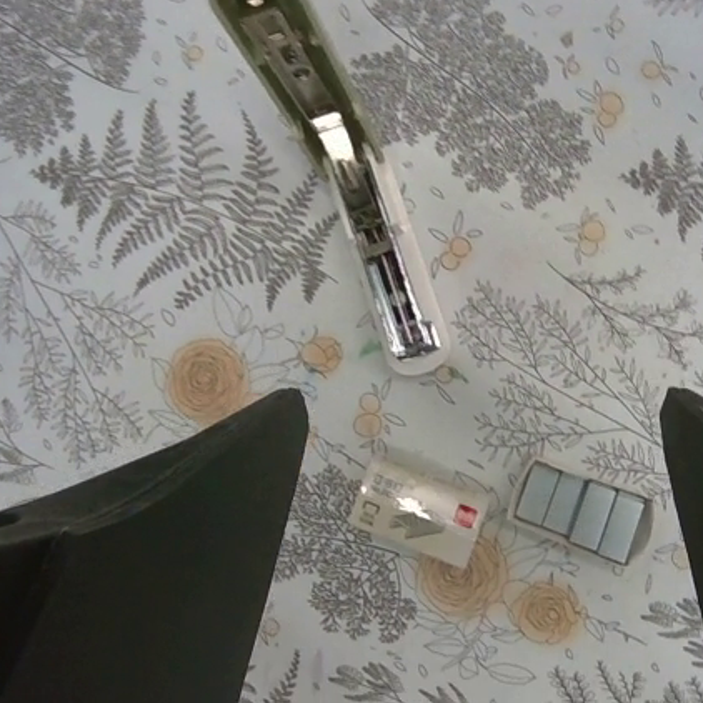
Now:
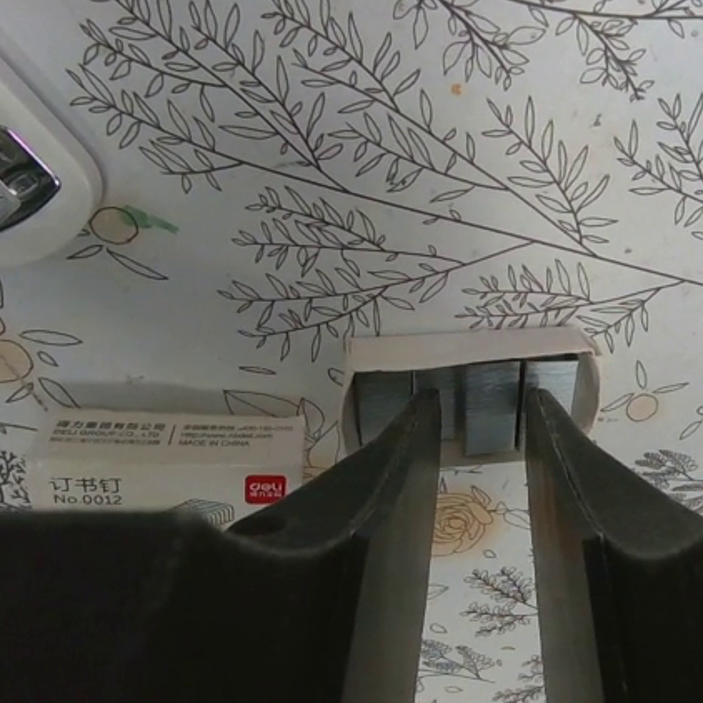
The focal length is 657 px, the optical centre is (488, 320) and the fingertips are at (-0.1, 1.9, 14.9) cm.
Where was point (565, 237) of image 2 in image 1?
[643, 430]
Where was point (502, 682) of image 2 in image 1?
out of view
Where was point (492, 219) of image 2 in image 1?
[608, 411]
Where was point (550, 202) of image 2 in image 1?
[638, 410]
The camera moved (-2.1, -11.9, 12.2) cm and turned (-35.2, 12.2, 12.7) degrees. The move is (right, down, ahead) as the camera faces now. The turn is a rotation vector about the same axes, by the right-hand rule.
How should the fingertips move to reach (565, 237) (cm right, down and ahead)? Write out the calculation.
Same point in image 1: (643, 430)
Lens distortion: small
Without the rotation = (643, 430) rotated by (35.2, -12.2, -12.7) degrees = (479, -16)
Shift in y = -16 − 237 = -253 px
Pixels from centre = -16 − 320 = -336 px
Depth = (focal length × move down − pixels from centre × move ahead) / shift = (657 × (-11.9) − (-336) × 12.2) / (-253) = (-7818.3 − (-4099.2)) / (-253) = -3719.1 / (-253) = 14.7 cm
Right of the camera = (x − centre x) × depth / focal length = (565 − 488) × 14.7 / 657 = 1.7 cm
Down from the camera = (y − centre y) × depth / focal length = (237 − 320) × 14.7 / 657 = -1.9 cm
Offset = (right, down, depth) − fingertips = (1.7, -1.9, 14.7) − (-0.1, 1.9, 14.9) = (1.8, -3.8, -0.2) cm
Would closing now pinch that exact spot? no
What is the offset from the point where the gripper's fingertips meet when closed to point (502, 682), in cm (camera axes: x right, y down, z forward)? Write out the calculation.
Same point in image 1: out of view, so can't triangulate
Estimated depth ≈ 23.4 cm
Right of the camera = (x − centre x) × depth / focal length = (502 − 488) × 23.4 / 657 = 0.5 cm
Down from the camera = (y − centre y) × depth / focal length = (682 − 320) × 23.4 / 657 = 12.9 cm
Offset = (right, down, depth) − fingertips = (0.5, 12.9, 23.4) − (-0.1, 1.9, 14.9) = (0.6, 11.0, 8.5) cm
Would closing now pinch that exact spot? no
